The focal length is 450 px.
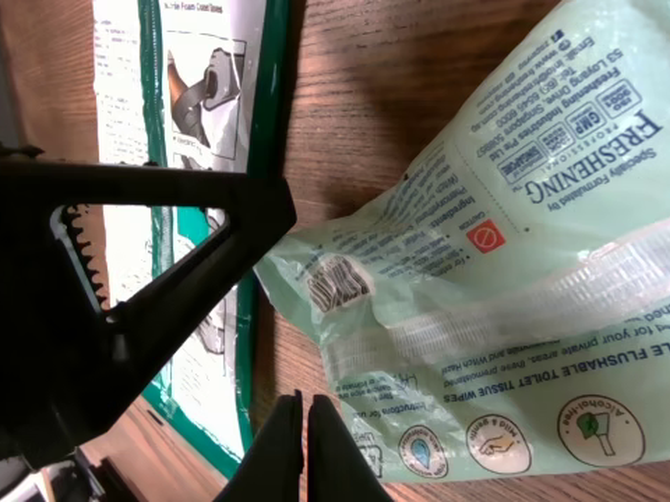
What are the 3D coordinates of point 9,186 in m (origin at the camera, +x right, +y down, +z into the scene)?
(-0.062, -0.012, 0.082)

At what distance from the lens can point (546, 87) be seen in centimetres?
7.4

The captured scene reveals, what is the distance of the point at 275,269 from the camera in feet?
0.461

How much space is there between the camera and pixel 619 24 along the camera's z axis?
6.8cm

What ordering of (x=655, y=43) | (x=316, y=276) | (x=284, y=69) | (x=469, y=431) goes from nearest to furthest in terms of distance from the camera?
(x=655, y=43) < (x=469, y=431) < (x=316, y=276) < (x=284, y=69)

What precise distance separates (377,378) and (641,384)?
54 mm

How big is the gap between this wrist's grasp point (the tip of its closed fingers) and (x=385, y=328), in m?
0.030

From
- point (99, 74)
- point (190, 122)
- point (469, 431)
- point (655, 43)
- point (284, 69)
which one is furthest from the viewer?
point (99, 74)

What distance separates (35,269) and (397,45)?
0.329 ft

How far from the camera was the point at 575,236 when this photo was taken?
0.076 meters

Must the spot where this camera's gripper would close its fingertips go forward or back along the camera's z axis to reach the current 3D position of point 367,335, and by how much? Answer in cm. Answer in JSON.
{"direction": "forward", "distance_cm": 2.1}

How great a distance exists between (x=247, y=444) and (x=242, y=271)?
122 millimetres

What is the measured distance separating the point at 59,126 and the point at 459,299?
1.085ft

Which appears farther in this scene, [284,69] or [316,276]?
[284,69]

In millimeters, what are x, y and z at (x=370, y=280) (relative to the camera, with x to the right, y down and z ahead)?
(8, 7, 111)

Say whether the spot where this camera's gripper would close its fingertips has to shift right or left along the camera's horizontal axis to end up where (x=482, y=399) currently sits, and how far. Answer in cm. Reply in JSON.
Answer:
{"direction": "right", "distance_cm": 3.7}

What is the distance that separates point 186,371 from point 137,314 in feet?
0.406

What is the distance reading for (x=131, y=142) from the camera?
20.7cm

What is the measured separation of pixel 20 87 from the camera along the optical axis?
358 mm

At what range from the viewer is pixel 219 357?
0.644ft

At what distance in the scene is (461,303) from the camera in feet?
0.309

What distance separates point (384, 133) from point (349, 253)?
3.8 cm

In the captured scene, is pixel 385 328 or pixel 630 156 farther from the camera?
pixel 385 328

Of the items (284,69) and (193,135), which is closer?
(284,69)

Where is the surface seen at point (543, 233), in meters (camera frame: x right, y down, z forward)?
(0.035, -0.003, 0.079)

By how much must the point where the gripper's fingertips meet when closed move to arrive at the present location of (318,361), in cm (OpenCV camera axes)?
(0.0, 0.8, 7.8)

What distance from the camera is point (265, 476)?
0.061 m
